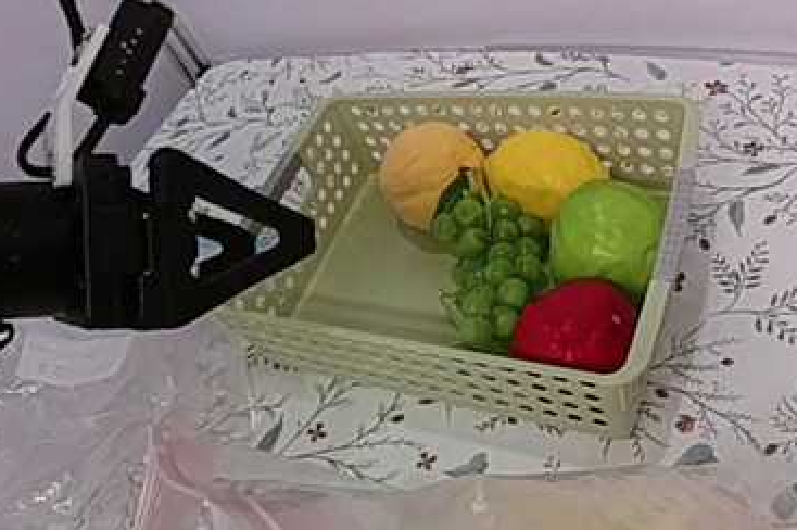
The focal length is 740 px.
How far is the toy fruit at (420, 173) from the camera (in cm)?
51.9
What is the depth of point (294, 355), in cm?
49.6
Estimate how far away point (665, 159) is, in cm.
44.8
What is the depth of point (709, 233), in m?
0.44
